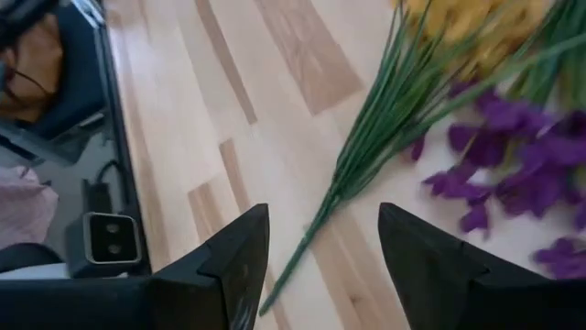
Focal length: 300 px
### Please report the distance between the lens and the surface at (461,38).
roughly 7.4 inches

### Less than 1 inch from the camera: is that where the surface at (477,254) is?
nope

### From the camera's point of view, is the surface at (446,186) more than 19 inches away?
nope

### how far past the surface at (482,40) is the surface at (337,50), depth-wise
roughly 2.4 inches

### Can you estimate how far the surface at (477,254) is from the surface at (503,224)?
roughly 5.4 inches

